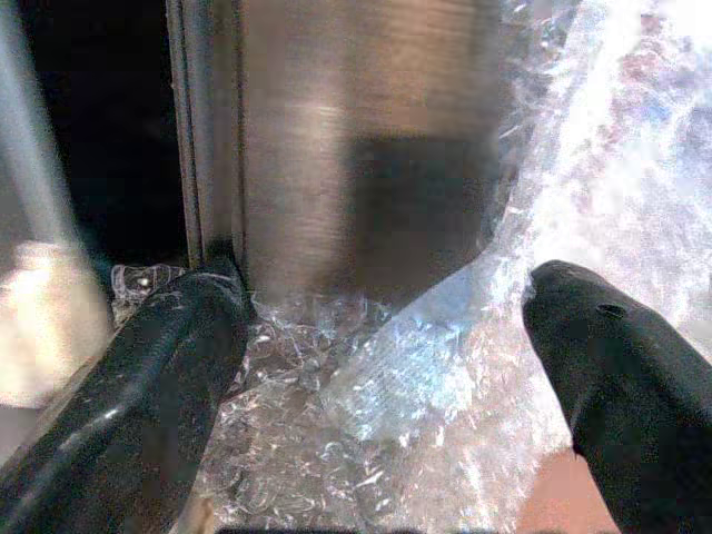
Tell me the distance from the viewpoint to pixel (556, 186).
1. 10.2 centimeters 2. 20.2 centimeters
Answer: 1
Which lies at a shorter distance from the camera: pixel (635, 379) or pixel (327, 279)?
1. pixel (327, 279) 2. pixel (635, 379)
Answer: 2
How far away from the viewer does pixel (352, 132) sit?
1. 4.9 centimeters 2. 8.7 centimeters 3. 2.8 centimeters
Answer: 2
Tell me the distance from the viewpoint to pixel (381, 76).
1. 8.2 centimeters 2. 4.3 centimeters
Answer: 1
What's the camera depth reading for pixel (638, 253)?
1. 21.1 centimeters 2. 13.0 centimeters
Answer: 2
